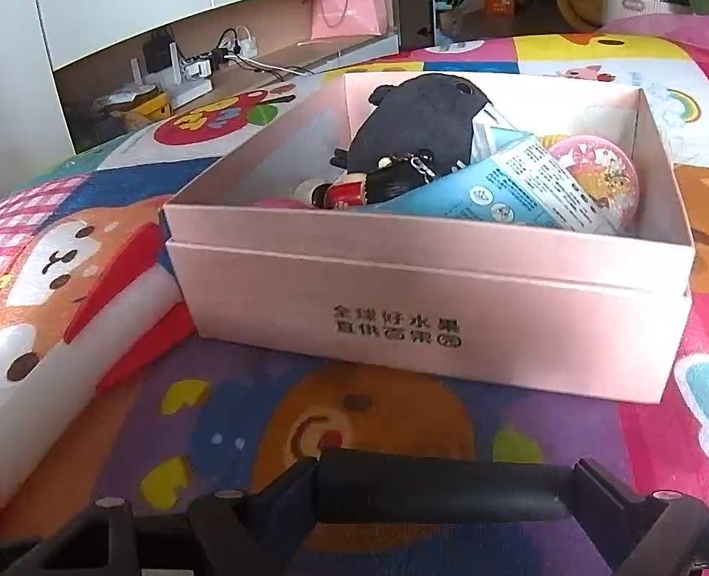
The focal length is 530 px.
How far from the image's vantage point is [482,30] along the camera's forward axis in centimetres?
308.4

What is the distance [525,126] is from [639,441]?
21.5 cm

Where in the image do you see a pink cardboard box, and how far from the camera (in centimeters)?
[439, 315], 18.3 centimeters

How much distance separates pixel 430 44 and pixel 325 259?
276.7 centimetres

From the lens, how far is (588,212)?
0.693ft

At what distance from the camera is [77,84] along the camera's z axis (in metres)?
1.386

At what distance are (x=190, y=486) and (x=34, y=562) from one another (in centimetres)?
12.2

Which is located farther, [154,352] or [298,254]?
[154,352]

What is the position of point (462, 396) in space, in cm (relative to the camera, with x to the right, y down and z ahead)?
(4.0, 4.0, 19.4)

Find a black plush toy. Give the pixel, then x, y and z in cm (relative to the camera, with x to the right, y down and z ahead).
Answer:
(417, 122), at (2.8, -8.0, 25.1)

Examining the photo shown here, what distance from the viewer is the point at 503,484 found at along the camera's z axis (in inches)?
4.67

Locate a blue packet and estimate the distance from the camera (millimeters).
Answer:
(511, 188), 202 millimeters

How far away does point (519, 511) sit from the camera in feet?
0.386

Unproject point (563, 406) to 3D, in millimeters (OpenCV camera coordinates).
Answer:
(75, 42, 181)

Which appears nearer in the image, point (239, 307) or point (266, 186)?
point (239, 307)

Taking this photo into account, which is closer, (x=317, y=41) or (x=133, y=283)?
(x=133, y=283)

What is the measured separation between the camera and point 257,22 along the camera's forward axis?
1.984 m

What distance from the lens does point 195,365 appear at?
23.0cm

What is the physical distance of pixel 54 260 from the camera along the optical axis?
345 mm

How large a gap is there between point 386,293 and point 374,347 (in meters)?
0.028
